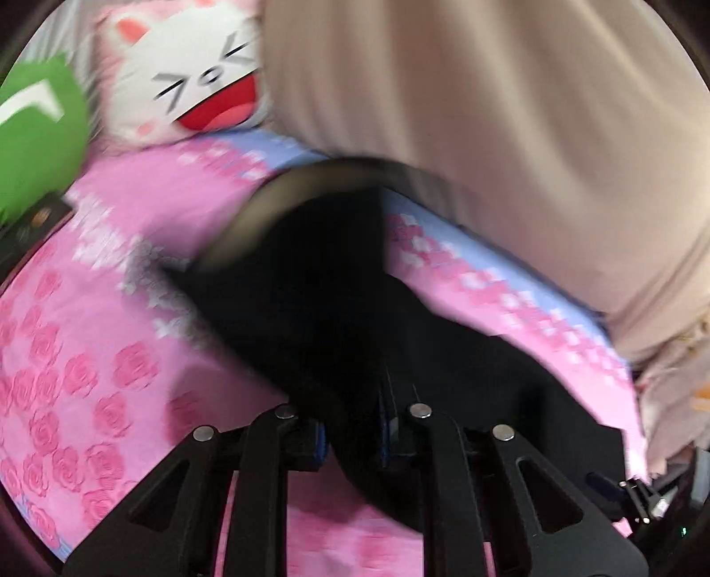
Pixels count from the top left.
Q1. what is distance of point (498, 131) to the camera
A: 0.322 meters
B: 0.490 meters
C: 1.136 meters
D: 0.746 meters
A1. A: 0.322 meters

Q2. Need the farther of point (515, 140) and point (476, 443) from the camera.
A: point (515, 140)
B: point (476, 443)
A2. A: point (515, 140)

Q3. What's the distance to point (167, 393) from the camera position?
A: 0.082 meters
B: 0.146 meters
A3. B: 0.146 meters

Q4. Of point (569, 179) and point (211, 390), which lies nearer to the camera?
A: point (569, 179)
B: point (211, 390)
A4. B: point (211, 390)

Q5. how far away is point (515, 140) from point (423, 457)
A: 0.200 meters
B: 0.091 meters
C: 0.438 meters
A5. C: 0.438 meters

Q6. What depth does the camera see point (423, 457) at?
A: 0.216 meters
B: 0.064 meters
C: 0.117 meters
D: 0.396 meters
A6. B: 0.064 meters

